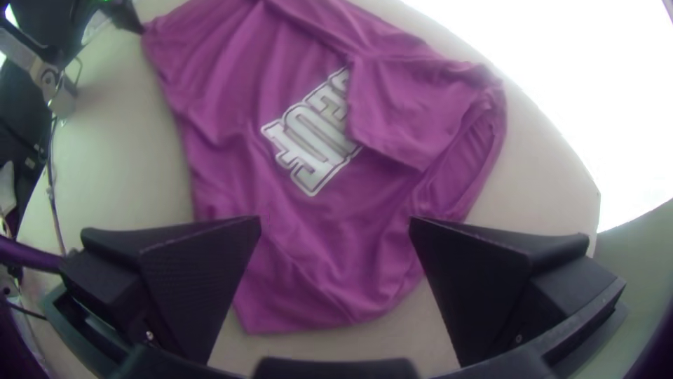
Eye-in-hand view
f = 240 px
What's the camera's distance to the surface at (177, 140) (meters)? ~0.242 meters
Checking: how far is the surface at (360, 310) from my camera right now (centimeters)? ~18.7 centimeters
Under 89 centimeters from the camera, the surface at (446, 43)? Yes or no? yes
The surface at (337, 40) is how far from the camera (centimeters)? ~31.2 centimeters
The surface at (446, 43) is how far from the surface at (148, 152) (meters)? ~0.490 meters
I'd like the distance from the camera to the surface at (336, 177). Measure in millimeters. ~241 millimeters
